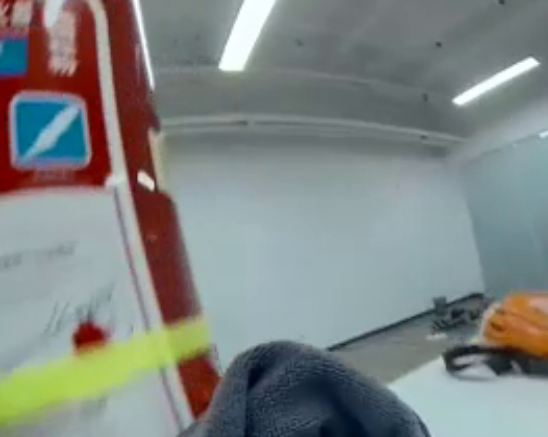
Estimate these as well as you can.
Operator: From the camera's point of view, is the grey cloth seen at x=274, y=417 or the surface at x=426, y=65 farther away?
Robot: The surface at x=426, y=65.
Operator: How far into the scene is the surface at x=338, y=236, counting from the camera? Measure in metres.
Robot: 4.14 metres.
Operator: How far away does the surface at x=205, y=152 sit from the point where this was shot? Measure in metres.
Robot: 3.85 metres.
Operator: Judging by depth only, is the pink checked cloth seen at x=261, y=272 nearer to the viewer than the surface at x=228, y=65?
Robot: Pink checked cloth not found.
